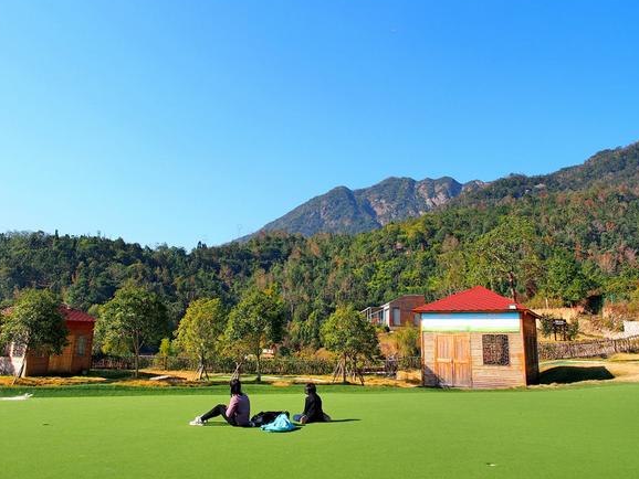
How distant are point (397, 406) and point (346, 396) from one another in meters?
3.89

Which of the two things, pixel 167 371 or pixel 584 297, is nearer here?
pixel 167 371

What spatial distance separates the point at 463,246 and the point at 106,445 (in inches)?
3016

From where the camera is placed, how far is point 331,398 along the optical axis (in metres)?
13.5

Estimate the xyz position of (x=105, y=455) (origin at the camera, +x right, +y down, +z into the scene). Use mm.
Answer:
(-2294, 2319, 5400)

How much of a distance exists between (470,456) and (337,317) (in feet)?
59.1

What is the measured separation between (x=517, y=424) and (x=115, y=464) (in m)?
5.83

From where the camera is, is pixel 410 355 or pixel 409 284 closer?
pixel 410 355

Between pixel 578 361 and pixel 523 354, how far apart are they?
11.4m

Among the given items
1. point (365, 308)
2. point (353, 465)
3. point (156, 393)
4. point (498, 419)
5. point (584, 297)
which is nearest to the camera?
point (353, 465)

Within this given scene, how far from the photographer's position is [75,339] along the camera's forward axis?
104 ft

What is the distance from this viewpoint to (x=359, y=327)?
23058 mm

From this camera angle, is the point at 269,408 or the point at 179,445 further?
the point at 269,408

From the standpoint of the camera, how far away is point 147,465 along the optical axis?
495 cm

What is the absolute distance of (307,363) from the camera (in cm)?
3609

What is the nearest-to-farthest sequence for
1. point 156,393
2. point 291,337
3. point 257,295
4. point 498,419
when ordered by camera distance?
point 498,419, point 156,393, point 257,295, point 291,337

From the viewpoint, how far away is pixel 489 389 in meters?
18.6

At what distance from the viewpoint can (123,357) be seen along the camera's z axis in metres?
40.6

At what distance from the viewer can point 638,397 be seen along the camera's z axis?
460 inches

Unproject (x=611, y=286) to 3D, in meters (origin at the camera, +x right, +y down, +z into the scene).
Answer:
(30.24, 4.88, 51.98)

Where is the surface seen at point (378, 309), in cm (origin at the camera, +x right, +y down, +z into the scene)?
(845, 1005, 7178)

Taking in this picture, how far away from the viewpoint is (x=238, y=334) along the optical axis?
2604cm

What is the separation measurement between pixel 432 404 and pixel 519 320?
8944mm
